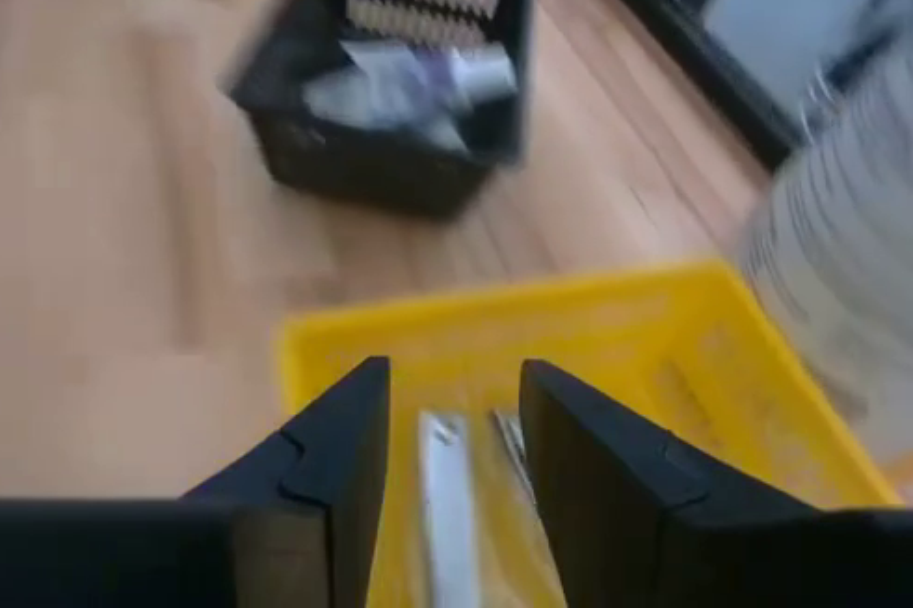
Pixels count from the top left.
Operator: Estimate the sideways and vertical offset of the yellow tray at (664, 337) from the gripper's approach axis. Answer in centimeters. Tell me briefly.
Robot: You'd move 8.3 centimetres right and 4.3 centimetres down.
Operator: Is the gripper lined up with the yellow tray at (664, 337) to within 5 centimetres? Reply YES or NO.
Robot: NO
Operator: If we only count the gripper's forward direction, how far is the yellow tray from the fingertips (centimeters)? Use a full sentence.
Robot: The approach-axis offset between the TCP and the yellow tray is 10.5 centimetres.
